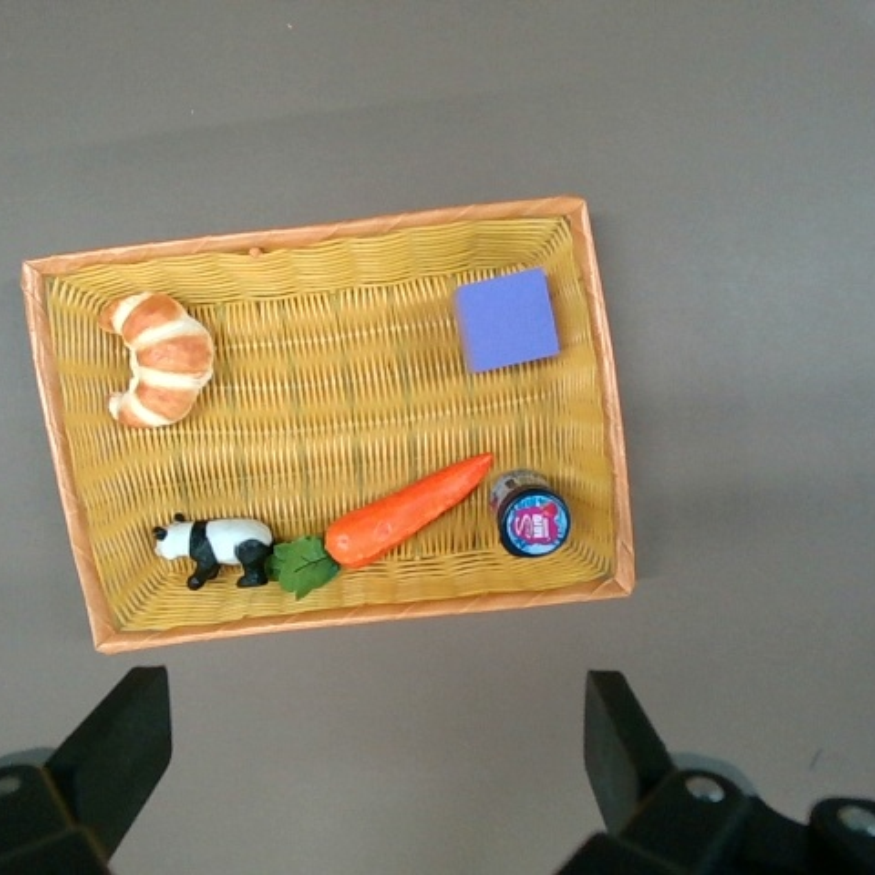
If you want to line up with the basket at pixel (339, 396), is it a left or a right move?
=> Left
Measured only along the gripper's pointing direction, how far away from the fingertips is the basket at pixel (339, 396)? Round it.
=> Around 39 centimetres
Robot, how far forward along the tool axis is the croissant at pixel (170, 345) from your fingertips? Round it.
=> Around 34 centimetres
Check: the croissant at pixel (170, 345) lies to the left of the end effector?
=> Yes
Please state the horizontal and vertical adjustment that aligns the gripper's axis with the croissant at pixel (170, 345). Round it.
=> Left: 17 centimetres and up: 10 centimetres
